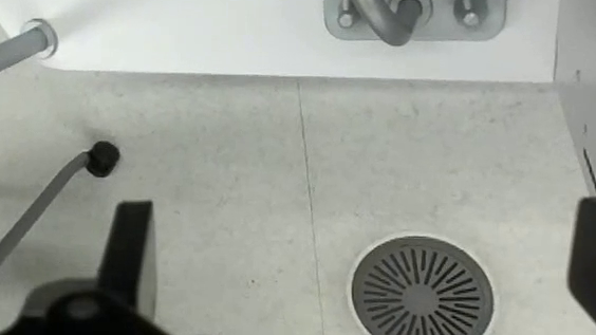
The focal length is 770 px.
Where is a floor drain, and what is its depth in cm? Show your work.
Location: (422, 296)
Endpoints: (350, 289), (492, 303)
Apparent span = sqrt((492 - 350)^2 + (303 - 289)^2) = 143 px
True span ≈ 23.2 cm
Distance = focal length * true span / apparent span = 770 * 23.2 / 143 = 124.9 cm
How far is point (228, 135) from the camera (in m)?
1.333
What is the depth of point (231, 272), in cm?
142.2
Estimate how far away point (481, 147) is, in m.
1.197
